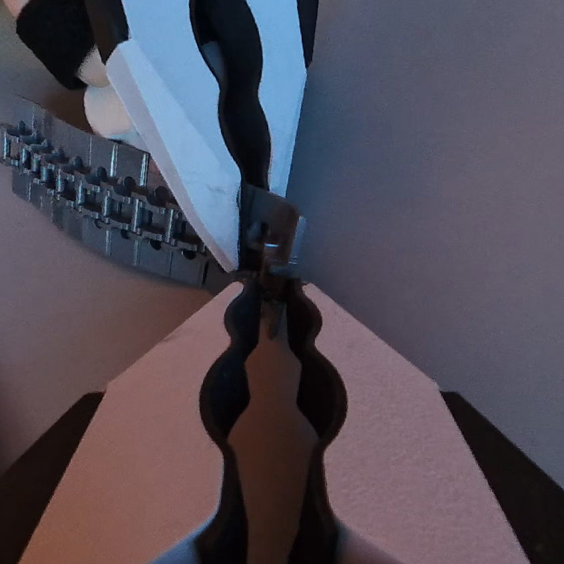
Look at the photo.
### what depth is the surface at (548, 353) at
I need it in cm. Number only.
14.1

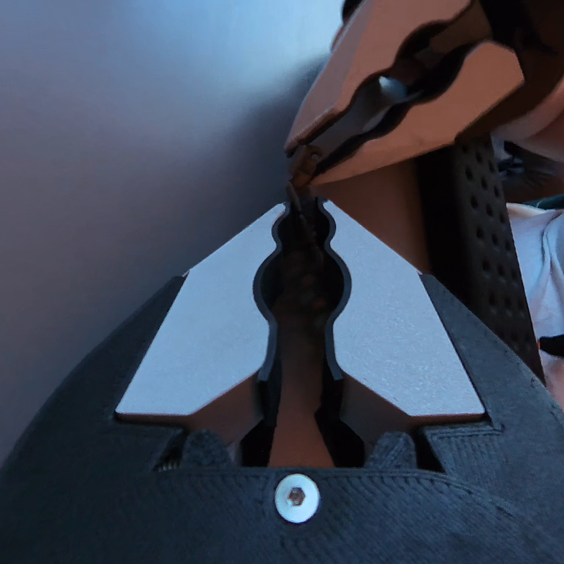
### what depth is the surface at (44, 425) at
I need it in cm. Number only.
7.0

